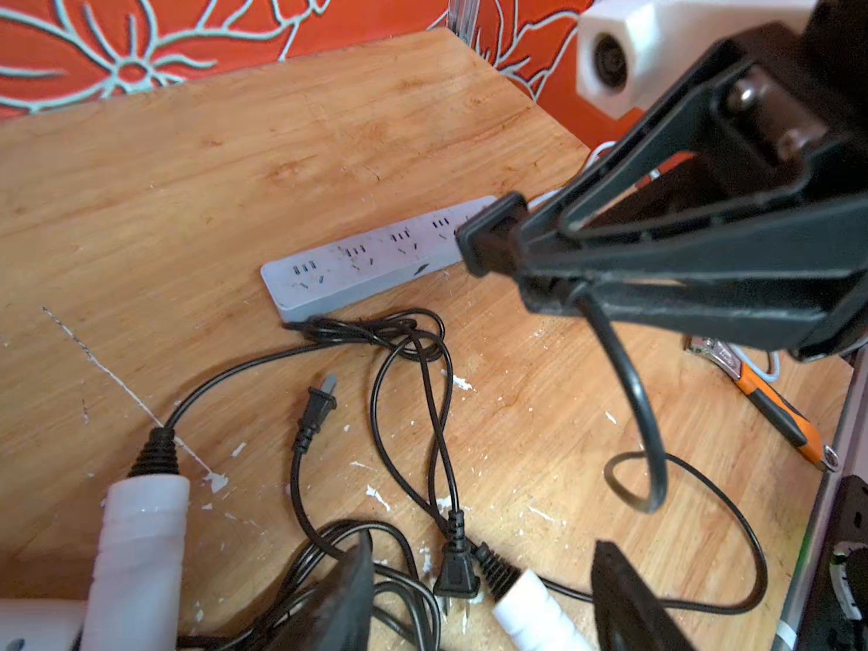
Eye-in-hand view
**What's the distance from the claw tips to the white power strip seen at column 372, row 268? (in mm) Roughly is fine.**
270

